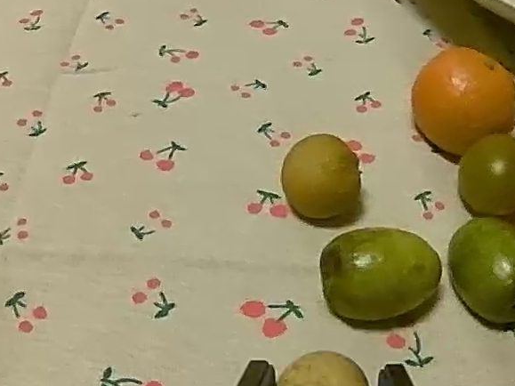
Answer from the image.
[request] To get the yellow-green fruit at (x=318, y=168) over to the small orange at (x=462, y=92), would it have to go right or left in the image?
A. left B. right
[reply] B
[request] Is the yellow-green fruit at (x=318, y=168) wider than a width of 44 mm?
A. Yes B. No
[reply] B
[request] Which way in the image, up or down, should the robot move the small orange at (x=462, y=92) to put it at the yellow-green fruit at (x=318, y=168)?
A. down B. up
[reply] A
